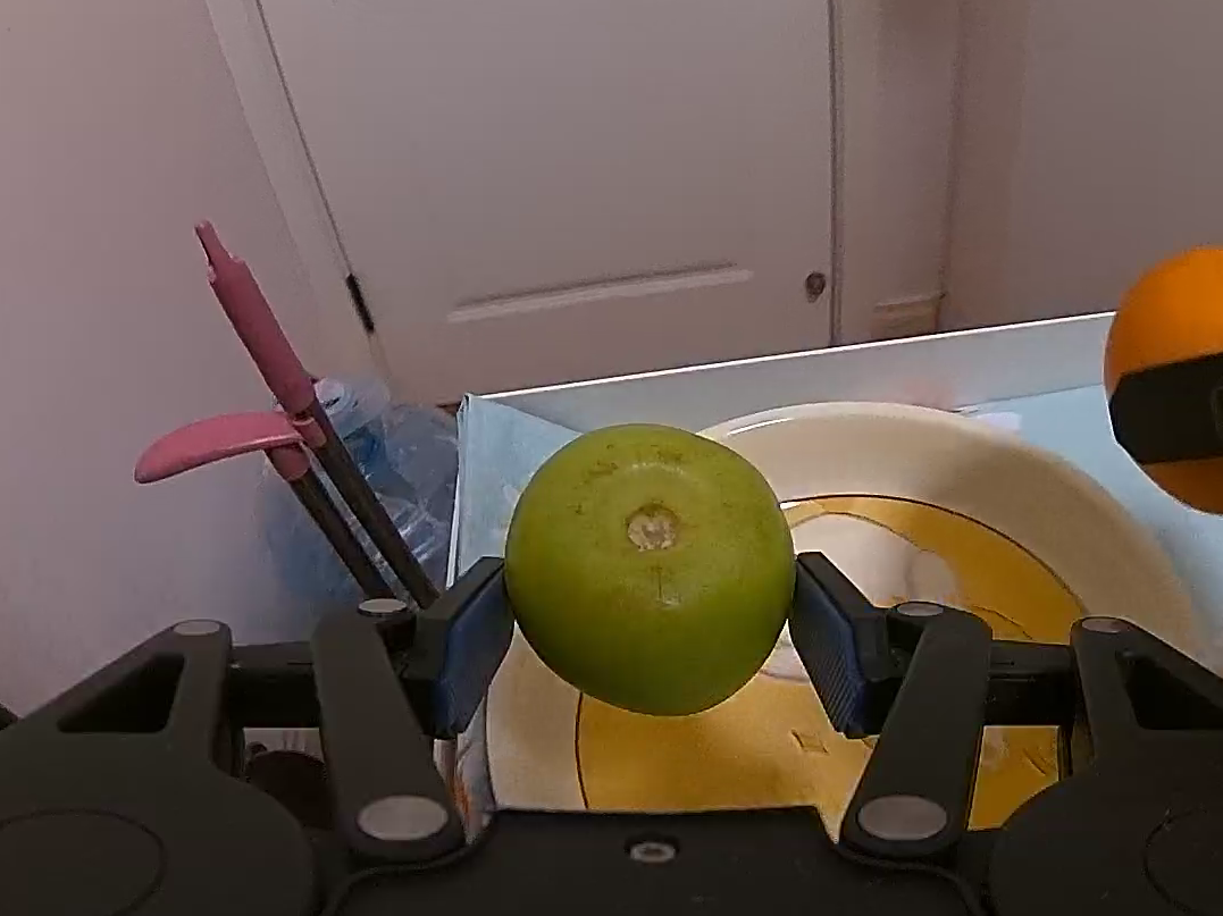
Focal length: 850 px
> Tell me the width of the green citrus fruit at (648, 546) in the real world.
a: 5 centimeters b: 8 centimeters c: 3 centimeters
a
> nearer the camera? the cream ceramic dish or the green citrus fruit at (648, 546)
a: the cream ceramic dish b: the green citrus fruit
b
> How far is the green citrus fruit at (648, 546) away from the cream ceramic dish at (932, 505)?
a: 176 centimeters b: 38 centimeters c: 82 centimeters d: 18 centimeters
d
